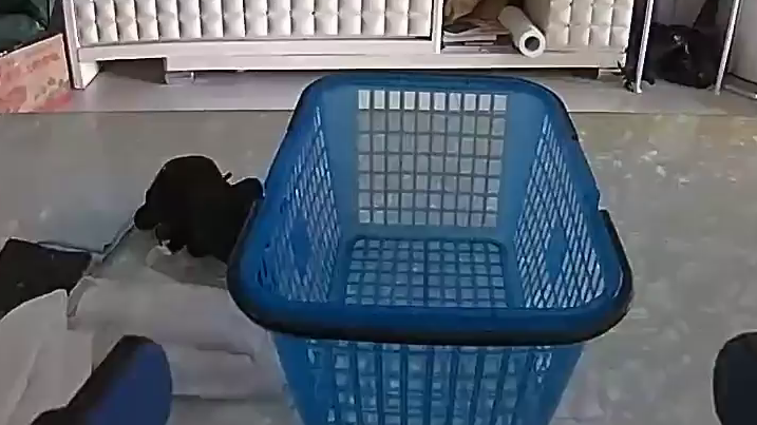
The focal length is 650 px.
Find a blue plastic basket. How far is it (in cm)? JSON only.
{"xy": [431, 259], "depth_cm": 48.6}
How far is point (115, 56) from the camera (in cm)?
170.9
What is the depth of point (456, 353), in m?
0.27
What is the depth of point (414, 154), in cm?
48.3
